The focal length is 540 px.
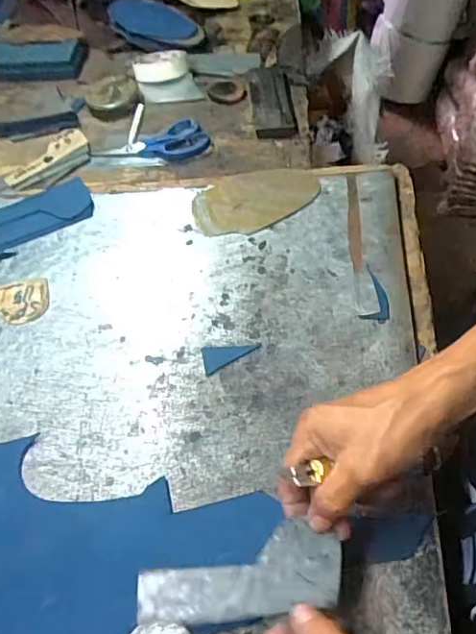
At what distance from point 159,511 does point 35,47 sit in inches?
31.22

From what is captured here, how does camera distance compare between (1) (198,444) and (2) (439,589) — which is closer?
(2) (439,589)

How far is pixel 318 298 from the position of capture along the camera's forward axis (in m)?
0.54

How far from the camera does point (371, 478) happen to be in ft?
1.05

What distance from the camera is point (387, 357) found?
1.587 feet

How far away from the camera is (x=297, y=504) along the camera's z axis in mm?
362

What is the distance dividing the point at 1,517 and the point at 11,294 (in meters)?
0.24

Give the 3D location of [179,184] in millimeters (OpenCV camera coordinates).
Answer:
(-70, -159, 667)

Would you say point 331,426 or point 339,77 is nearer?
point 331,426

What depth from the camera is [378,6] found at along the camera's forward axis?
7.215ft

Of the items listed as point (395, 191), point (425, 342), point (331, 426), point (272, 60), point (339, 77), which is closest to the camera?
point (331, 426)

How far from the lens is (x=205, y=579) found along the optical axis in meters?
0.34

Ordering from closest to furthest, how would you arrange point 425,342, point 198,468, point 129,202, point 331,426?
point 331,426 < point 198,468 < point 425,342 < point 129,202

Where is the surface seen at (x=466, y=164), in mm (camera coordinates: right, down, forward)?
(718, -476, 1670)

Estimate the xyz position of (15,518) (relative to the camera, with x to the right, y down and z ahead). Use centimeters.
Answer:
(-18.0, 16.4, 44.1)

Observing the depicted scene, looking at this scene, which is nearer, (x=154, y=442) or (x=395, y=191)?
(x=154, y=442)

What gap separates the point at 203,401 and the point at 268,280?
0.15 m

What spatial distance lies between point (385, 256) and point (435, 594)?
316 mm

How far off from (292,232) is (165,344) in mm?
185

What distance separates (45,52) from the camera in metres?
0.89

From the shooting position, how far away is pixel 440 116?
2088 millimetres

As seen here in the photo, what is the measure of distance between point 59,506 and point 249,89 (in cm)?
62.2

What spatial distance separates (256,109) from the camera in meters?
0.77
